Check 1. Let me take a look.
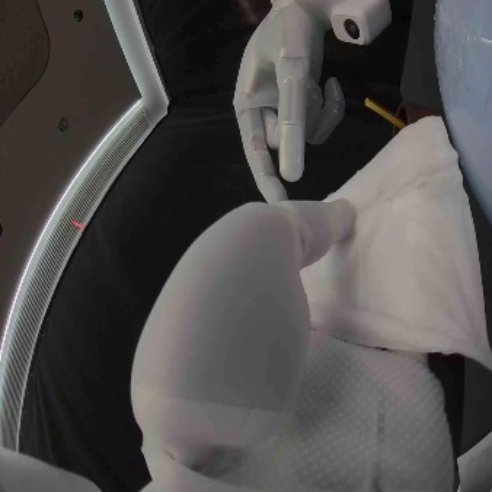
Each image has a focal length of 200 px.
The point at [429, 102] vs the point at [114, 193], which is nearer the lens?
The point at [429, 102]

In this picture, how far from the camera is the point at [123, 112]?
1.127 m

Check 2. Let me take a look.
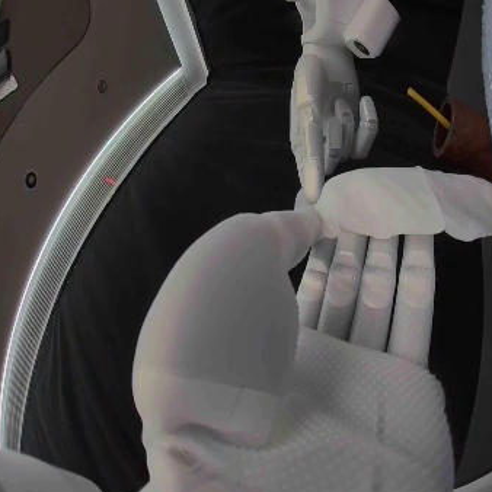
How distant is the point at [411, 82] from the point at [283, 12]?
0.711 m

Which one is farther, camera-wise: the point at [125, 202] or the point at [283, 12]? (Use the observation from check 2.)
The point at [125, 202]

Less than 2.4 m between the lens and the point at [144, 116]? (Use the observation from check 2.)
Yes

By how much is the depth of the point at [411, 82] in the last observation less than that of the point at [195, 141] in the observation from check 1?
0.505 m

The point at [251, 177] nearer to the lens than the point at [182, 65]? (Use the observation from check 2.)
Yes

